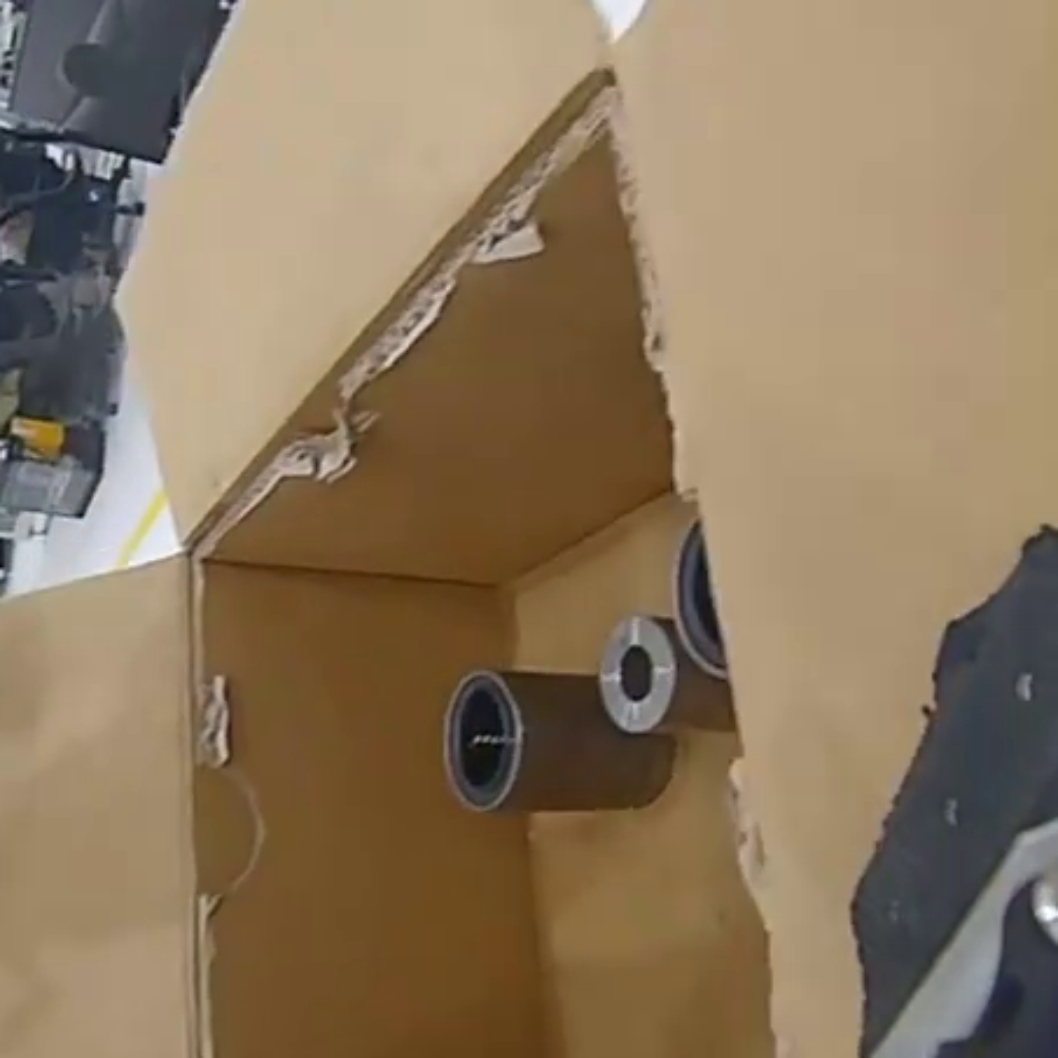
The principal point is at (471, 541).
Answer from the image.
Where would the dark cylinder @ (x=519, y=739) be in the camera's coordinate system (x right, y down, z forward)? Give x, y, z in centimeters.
(2.4, 6.7, 38.5)
